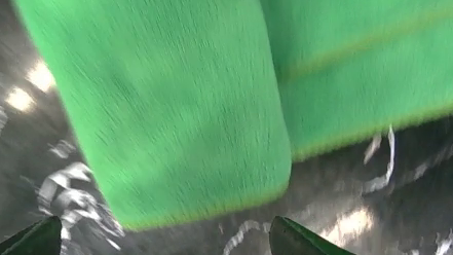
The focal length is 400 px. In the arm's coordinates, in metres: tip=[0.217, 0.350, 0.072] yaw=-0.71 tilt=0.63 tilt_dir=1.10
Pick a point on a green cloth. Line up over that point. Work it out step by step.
Green cloth: at (165, 27)
Where the gripper would land: (172, 209)
Offset right in the picture ≈ 0.000 m
Offset up in the picture ≈ 0.071 m
Picture right, in the arm's axes = (cos(yaw), sin(yaw)) = (cos(-0.71), sin(-0.71)) = (0.758, -0.652)
Picture up, in the arm's axes = (-sin(yaw), cos(yaw)) = (0.652, 0.758)
Move = offset right * picture right + offset up * picture up = 0.000 * (0.758, -0.652) + 0.071 * (0.652, 0.758) = (0.046, 0.054) m
Goal = tip + move = (0.217, 0.350) + (0.046, 0.054) = (0.263, 0.404) m
Length of the move = sqrt(0.046^2 + 0.054^2) = 0.071 m
Lined up before the move (within 0.02 m)? 0.071 >= 0.02, so no
